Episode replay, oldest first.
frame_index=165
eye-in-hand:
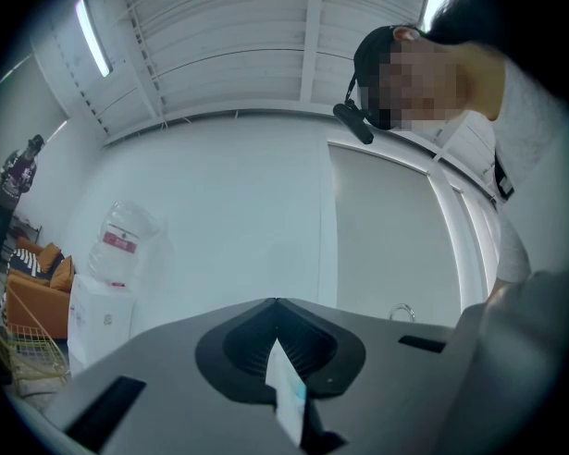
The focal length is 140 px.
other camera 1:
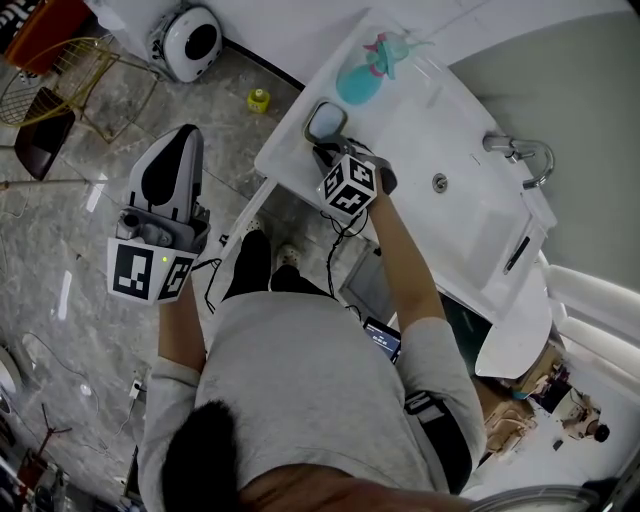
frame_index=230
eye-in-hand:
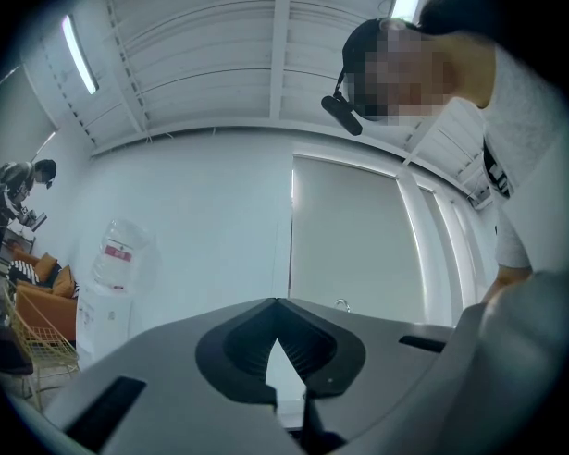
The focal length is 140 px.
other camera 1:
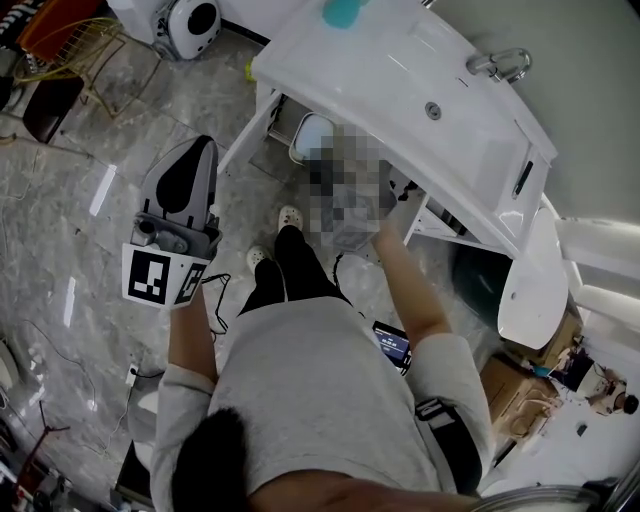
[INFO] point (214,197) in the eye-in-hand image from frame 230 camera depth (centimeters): 102.8
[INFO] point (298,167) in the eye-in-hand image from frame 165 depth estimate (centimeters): 95.6
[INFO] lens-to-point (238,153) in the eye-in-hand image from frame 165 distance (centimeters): 101.1
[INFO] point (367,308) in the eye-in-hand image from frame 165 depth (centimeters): 72.6
